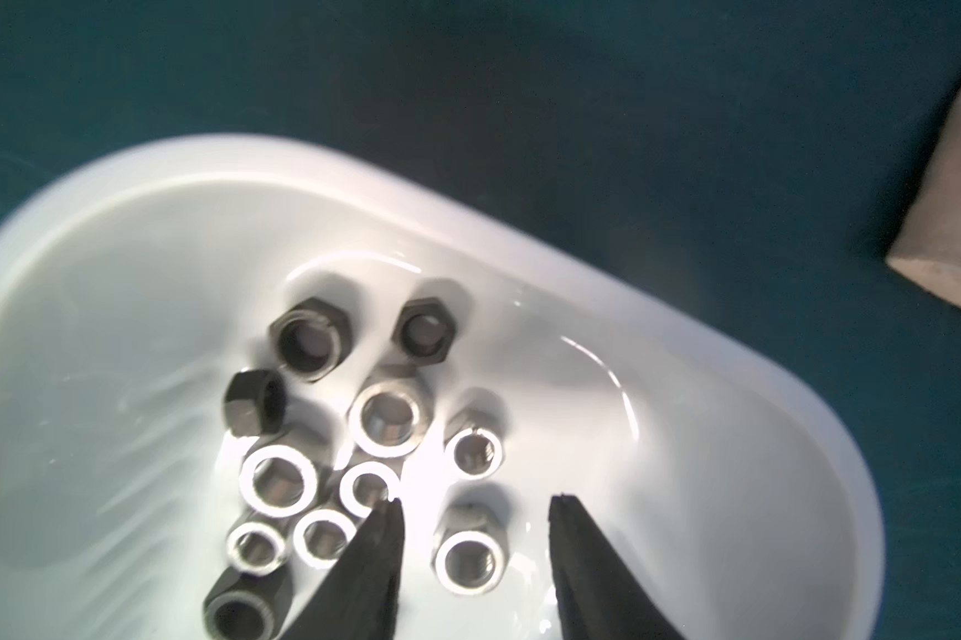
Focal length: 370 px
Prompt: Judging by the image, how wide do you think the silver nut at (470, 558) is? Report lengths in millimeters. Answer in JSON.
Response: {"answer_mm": 24}

